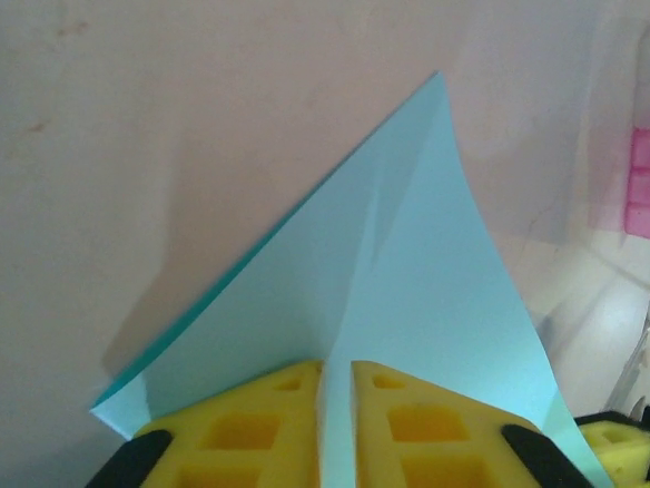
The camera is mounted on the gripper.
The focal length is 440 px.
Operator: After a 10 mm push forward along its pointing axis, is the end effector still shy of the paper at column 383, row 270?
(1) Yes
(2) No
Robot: (1)
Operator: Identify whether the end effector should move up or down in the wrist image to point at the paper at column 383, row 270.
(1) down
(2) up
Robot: (2)
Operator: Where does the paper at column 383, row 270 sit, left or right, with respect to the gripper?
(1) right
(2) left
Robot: (1)
